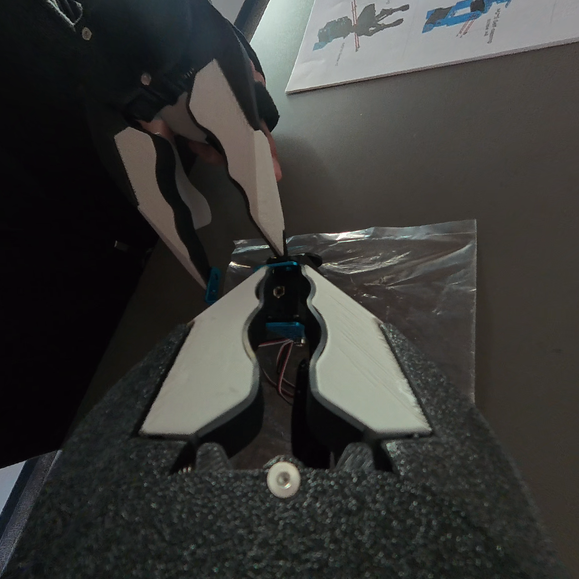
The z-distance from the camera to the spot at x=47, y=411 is 10 in.
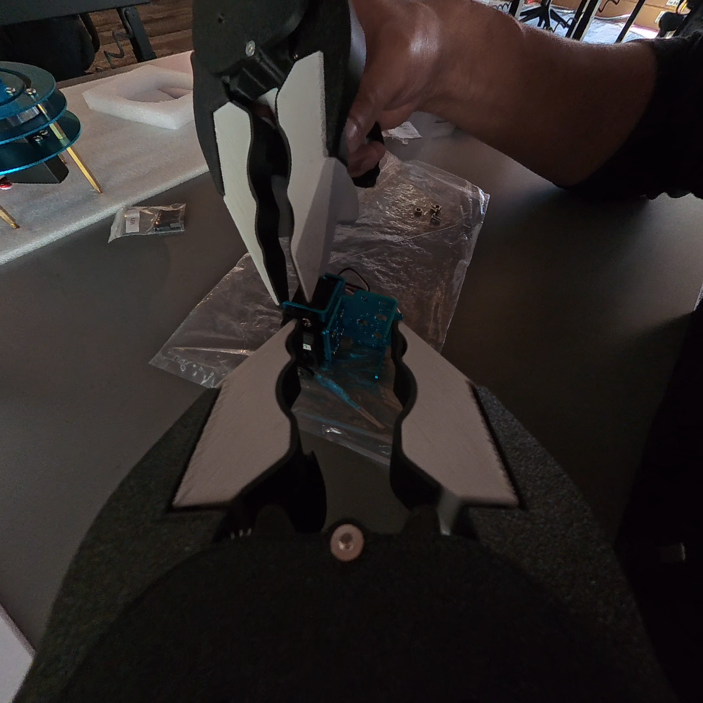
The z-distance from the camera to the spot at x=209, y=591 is 2 in.
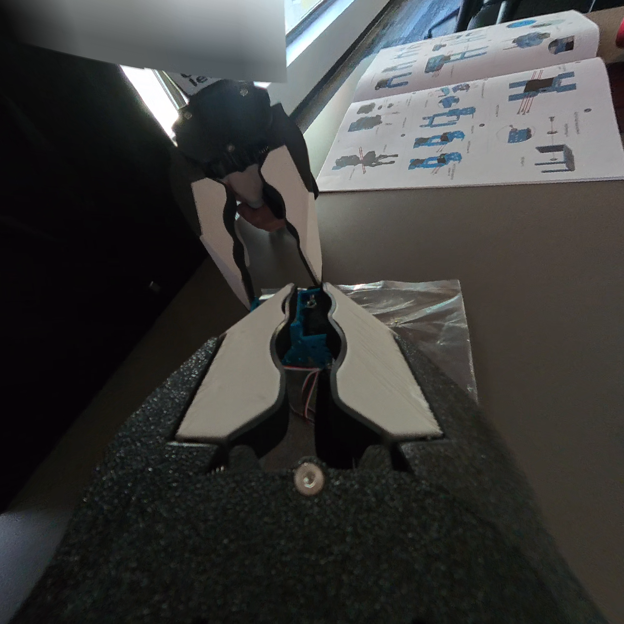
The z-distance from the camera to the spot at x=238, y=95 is 7 in.
